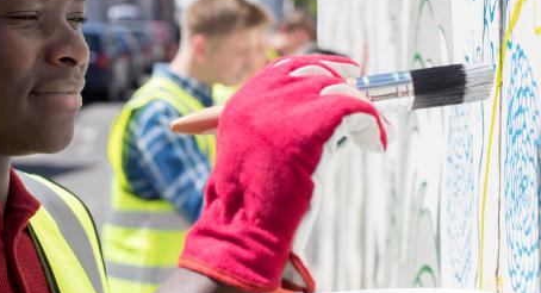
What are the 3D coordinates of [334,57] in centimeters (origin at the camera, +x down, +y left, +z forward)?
(-10, -7, 142)

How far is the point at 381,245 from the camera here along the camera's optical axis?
3.50 m

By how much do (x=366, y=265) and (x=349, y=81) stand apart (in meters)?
2.70

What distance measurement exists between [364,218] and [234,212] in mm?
3076

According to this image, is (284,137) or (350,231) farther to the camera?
(350,231)

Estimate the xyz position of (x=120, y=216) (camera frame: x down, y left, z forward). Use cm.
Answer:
(23, 50, 399)

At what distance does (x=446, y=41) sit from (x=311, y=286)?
889 mm

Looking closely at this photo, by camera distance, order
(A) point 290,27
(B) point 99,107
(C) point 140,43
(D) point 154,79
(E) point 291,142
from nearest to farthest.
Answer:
(E) point 291,142 < (D) point 154,79 < (A) point 290,27 < (B) point 99,107 < (C) point 140,43

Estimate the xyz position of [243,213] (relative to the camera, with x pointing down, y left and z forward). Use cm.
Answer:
(7, 3, 123)

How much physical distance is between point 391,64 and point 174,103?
103 cm

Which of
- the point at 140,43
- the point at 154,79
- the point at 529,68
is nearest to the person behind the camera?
the point at 529,68

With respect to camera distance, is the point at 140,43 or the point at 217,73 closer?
the point at 217,73

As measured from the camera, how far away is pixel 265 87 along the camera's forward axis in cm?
131

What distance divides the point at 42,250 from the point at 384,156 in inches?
67.5

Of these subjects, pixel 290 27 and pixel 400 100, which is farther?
pixel 290 27

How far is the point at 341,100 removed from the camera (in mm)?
1281

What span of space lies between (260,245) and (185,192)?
2627mm

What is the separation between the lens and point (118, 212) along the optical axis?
4.00 meters

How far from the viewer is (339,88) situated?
131 centimetres

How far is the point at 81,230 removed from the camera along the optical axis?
6.23 feet

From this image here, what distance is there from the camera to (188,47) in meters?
4.39

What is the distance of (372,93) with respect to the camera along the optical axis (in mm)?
1478

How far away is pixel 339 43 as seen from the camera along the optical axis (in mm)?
5682
